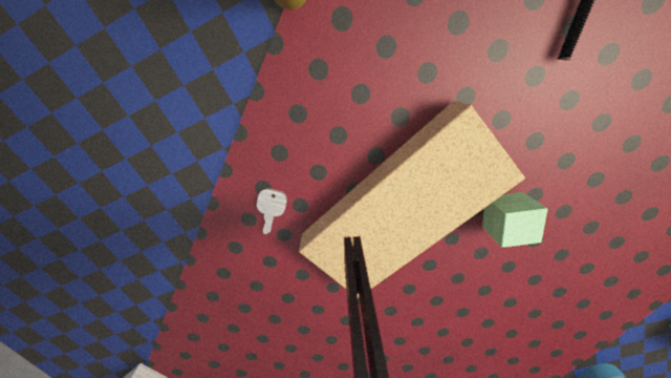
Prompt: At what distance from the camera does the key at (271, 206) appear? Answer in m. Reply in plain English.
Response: About 0.224 m.

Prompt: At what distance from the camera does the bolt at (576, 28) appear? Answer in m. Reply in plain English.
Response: About 0.168 m.

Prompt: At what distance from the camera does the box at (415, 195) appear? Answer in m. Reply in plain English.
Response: About 0.194 m.

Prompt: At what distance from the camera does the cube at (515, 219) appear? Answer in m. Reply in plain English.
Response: About 0.199 m.

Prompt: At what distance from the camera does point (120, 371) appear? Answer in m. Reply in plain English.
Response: About 0.320 m.

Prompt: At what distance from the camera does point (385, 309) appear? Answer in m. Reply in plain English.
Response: About 0.277 m.

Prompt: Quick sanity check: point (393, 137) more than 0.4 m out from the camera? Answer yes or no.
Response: No

